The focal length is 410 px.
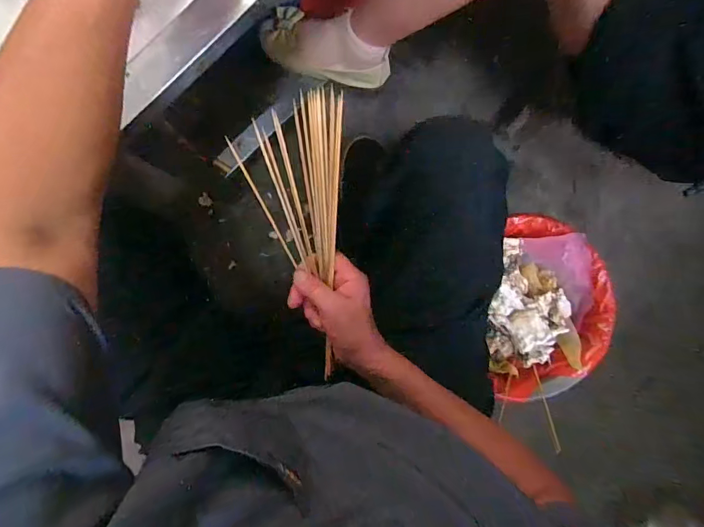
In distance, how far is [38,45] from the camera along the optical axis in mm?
240

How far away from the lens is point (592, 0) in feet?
1.36

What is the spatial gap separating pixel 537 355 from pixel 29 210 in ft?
2.08

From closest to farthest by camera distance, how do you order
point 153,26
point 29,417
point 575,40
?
point 29,417 → point 153,26 → point 575,40

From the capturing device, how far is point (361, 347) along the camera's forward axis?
41.3 cm

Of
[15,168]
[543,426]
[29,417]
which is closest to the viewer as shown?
[29,417]

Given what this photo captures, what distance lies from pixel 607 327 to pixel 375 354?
0.40m

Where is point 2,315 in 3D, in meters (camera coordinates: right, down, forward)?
(-0.169, 0.025, 0.200)

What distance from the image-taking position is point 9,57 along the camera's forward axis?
236 millimetres

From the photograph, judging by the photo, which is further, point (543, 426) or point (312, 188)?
point (543, 426)

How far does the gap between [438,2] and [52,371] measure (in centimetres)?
56.4

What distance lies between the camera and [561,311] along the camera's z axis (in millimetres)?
620

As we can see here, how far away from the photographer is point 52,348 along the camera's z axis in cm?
20.3

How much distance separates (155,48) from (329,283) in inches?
10.47

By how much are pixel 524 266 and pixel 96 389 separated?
0.59m

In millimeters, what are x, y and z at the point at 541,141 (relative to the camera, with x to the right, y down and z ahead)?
(379, -243, 824)

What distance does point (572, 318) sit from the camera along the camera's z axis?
2.072 ft

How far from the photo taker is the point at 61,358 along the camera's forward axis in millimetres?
204

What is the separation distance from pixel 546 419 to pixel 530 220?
28.5 cm

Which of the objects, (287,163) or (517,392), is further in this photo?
(517,392)

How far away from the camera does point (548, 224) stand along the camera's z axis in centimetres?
60.5

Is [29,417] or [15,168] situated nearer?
[29,417]

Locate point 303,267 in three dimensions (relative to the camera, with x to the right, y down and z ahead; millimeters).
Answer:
(-51, 4, 435)
